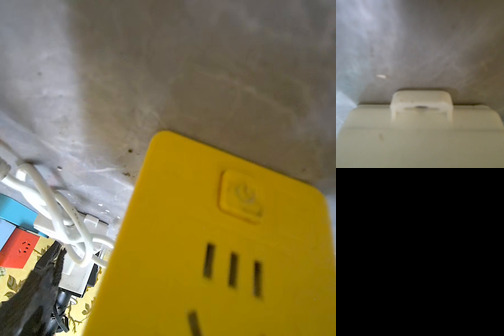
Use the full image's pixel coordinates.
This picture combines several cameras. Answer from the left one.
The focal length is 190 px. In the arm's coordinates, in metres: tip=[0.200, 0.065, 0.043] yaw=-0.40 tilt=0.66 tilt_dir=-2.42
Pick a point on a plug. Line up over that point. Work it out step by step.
Plug: at (233, 247)
Going straight down, the gripper lands at: (165, 201)
Offset right in the picture ≈ 0.020 m
Offset up in the picture ≈ 0.055 m (as if seen from straight overhead; perspective puts the point's pixel below the landing spot)
Picture right, in the arm's axes = (cos(yaw), sin(yaw)) = (cos(-0.40), sin(-0.40)) = (0.921, -0.389)
Picture up, in the arm's axes = (-sin(yaw), cos(yaw)) = (0.389, 0.921)
Move = offset right × picture right + offset up × picture up = 0.020 × (0.921, -0.389) + 0.055 × (0.389, 0.921) = (0.040, 0.043) m
Target = tip + move = (0.200, 0.065) + (0.040, 0.043) = (0.240, 0.108) m
Length of the move = √(0.040² + 0.043²) = 0.059 m
Lined up before the move (within 0.02 m)? 0.059 ≥ 0.02, so no
